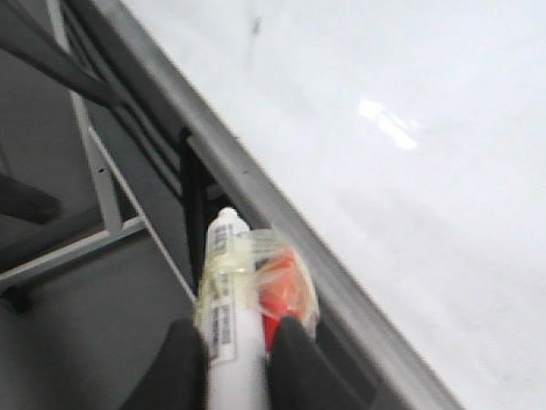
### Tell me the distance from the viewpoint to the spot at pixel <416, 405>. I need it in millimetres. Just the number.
250

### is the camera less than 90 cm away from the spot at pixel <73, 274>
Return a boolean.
false

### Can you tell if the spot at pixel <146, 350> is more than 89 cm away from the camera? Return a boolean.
true

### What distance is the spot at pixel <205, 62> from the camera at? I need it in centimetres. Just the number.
38.0

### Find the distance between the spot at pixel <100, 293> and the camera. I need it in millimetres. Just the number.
1305

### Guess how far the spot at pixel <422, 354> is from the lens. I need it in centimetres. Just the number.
25.7

